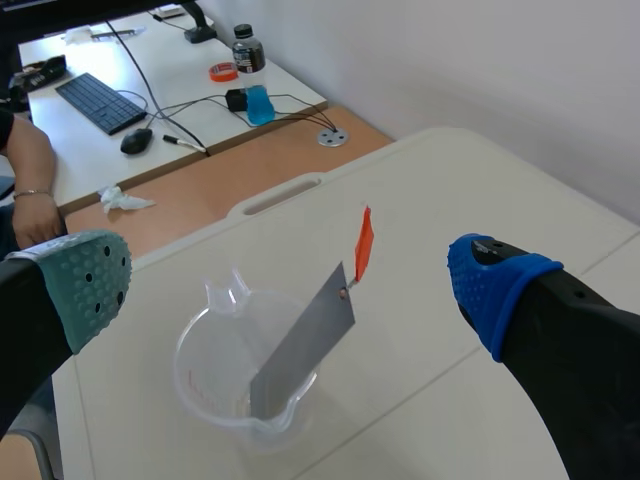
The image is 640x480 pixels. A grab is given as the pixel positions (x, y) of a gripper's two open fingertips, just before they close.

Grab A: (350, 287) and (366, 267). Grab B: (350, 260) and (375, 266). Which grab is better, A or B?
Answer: B

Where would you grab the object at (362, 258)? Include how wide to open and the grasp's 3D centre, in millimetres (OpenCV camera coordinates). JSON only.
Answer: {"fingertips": [[347, 265], [375, 270]], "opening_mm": 27, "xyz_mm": [33, 28, 370]}

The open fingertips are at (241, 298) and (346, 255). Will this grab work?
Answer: No

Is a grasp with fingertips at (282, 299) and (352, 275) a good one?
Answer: No

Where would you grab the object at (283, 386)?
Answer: [[264, 357], [379, 304]]

